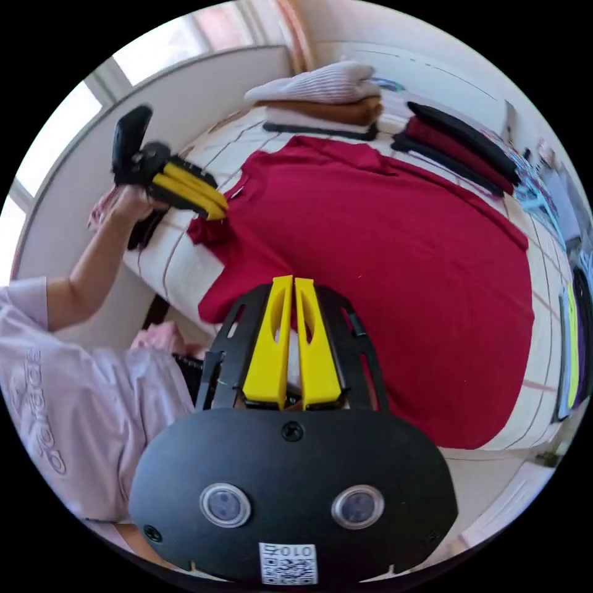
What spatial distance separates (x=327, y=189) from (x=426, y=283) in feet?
0.781

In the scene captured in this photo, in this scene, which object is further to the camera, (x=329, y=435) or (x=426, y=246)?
(x=426, y=246)

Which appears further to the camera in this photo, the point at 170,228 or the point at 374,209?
the point at 170,228

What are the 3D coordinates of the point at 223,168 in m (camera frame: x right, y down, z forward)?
(-0.219, -0.399, 0.400)

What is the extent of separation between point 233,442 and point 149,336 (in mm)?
588

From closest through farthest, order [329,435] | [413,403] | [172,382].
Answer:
[329,435] < [413,403] < [172,382]

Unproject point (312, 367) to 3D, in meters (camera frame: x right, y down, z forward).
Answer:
(0.007, 0.027, 0.069)

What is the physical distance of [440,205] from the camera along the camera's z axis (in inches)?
9.36

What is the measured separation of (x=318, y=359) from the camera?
0.236 ft

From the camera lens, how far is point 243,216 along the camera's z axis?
0.980 feet

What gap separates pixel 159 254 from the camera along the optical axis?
352 millimetres

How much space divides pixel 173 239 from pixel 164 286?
0.380 feet

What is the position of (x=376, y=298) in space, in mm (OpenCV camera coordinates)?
(108, -6, 219)

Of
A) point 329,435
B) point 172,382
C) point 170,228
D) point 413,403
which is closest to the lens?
point 329,435

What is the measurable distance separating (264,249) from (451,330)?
31.0 centimetres

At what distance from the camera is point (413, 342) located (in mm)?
197

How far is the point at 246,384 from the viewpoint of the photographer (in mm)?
62

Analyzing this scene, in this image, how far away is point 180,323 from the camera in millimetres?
1008

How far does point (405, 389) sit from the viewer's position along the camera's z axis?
188 mm

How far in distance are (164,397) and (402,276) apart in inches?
16.51

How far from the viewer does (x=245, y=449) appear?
39 mm

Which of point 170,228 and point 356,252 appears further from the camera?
point 170,228

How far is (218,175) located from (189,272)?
313 millimetres
